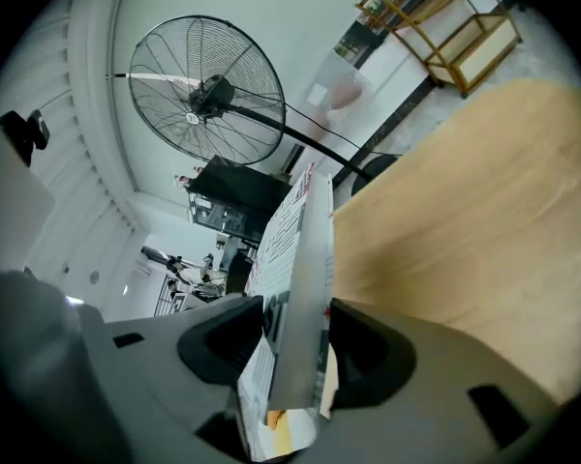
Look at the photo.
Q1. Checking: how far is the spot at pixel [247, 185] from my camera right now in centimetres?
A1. 90.1

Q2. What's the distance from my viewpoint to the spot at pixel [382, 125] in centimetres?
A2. 69.3

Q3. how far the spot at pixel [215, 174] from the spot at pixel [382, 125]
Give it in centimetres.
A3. 108.2

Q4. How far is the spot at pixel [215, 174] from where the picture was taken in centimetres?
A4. 79.3

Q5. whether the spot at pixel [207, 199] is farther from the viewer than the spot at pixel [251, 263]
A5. no

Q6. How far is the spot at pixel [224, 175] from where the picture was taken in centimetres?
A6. 82.7

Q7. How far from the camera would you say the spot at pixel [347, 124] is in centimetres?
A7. 73.8

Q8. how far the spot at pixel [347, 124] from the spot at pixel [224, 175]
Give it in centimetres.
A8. 82.8

